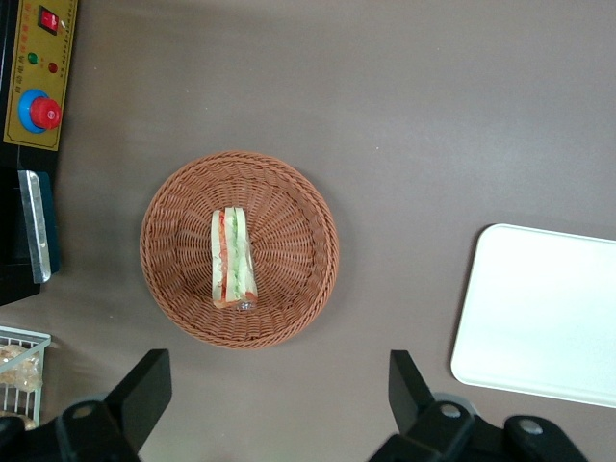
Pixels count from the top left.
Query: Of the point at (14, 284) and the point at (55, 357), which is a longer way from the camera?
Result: The point at (55, 357).
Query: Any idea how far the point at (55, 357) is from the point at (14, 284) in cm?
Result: 17.3 centimeters.
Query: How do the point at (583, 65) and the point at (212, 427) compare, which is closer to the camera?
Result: The point at (583, 65).
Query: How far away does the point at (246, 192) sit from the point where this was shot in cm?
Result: 57.0 centimeters.
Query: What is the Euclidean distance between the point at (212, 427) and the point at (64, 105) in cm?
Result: 57.7 centimeters.
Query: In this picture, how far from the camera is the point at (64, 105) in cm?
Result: 57.3 centimeters.
